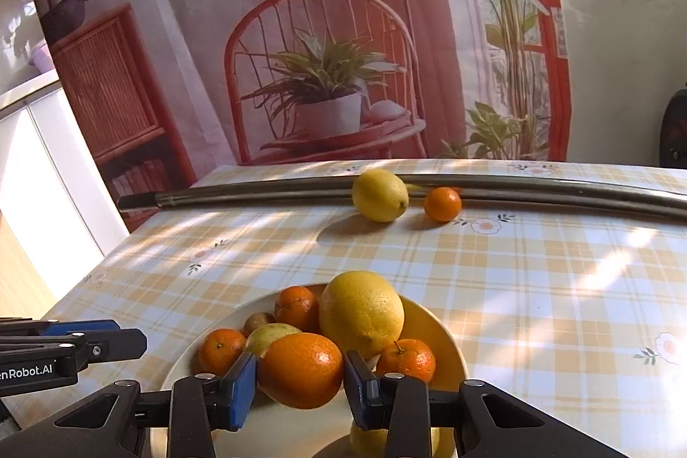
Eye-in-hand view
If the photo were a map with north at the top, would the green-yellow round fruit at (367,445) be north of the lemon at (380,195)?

no

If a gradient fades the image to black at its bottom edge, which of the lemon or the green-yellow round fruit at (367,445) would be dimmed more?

the green-yellow round fruit

